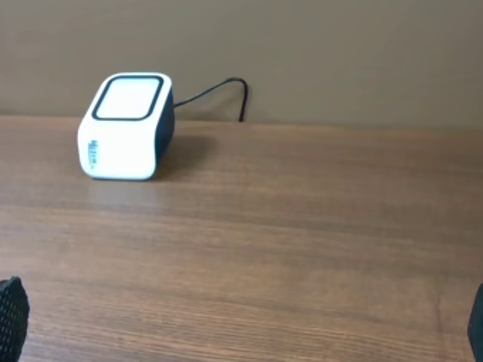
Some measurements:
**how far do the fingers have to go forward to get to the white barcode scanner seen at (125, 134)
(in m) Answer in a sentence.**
The gripper's remaining advance to be level with the white barcode scanner seen at (125, 134) is 0.376 metres.

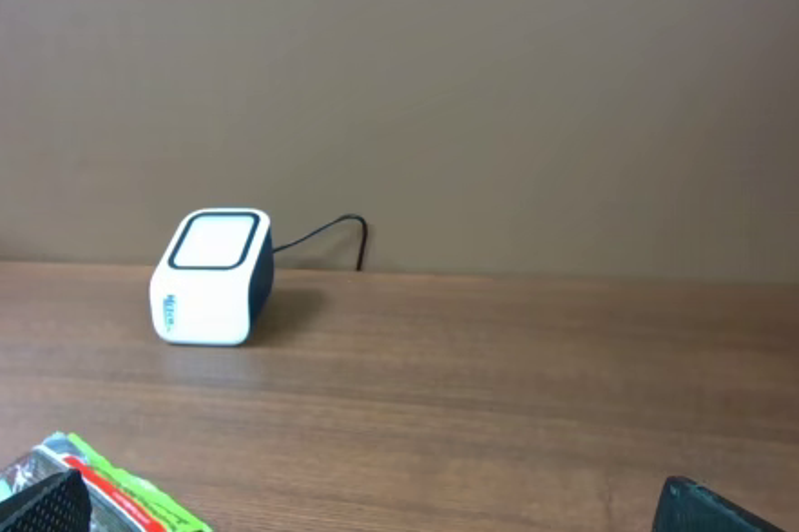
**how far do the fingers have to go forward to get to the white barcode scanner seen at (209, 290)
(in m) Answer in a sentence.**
The gripper's remaining advance to be level with the white barcode scanner seen at (209, 290) is 0.374 metres.

